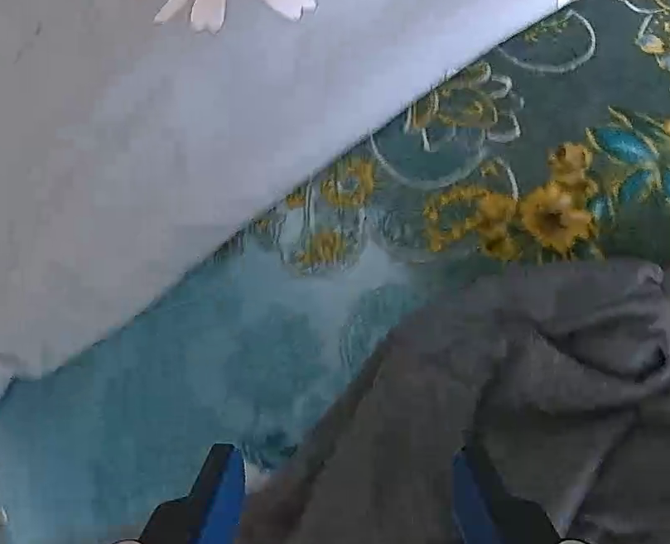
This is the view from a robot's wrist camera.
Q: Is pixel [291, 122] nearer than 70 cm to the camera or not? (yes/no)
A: Yes.
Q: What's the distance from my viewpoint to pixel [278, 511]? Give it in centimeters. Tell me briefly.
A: Roughly 32.8 cm from the viewpoint.
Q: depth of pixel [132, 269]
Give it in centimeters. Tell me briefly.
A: The depth is 38.6 cm.
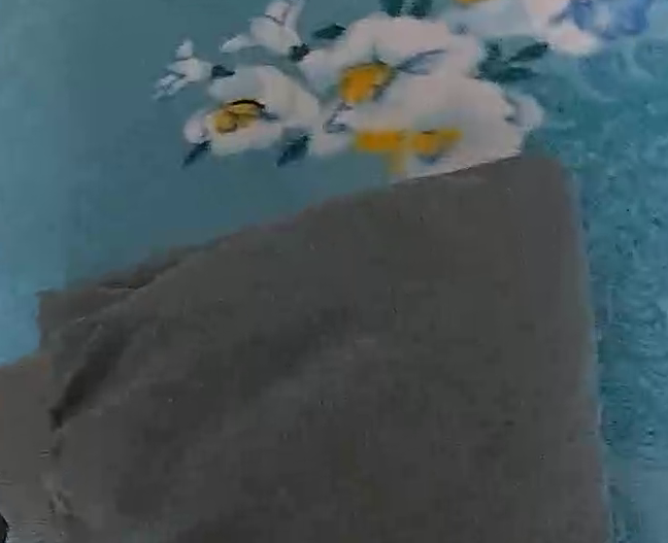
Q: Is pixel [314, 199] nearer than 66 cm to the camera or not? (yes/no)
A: Yes.
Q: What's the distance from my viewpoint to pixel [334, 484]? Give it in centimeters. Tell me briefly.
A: Roughly 20.1 cm from the viewpoint.
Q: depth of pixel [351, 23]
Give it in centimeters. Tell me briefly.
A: The depth is 29.0 cm.
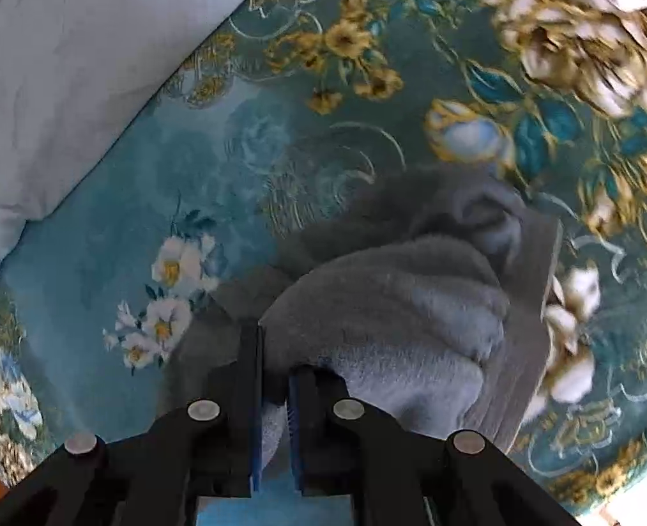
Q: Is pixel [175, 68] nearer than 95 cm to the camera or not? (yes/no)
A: Yes.
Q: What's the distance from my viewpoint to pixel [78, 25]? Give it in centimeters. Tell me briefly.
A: Roughly 34.6 cm from the viewpoint.
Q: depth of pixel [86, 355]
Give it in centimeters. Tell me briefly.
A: The depth is 47.6 cm.
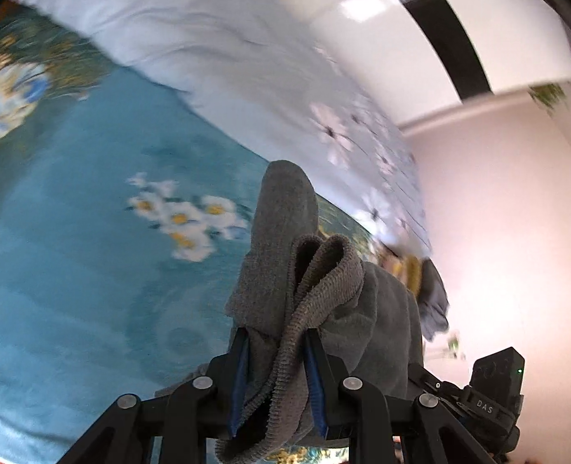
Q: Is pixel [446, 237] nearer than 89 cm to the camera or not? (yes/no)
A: No.
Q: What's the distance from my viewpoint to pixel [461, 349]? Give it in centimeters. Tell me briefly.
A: Roughly 156.8 cm from the viewpoint.
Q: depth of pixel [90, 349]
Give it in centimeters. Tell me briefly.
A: The depth is 23.7 cm.
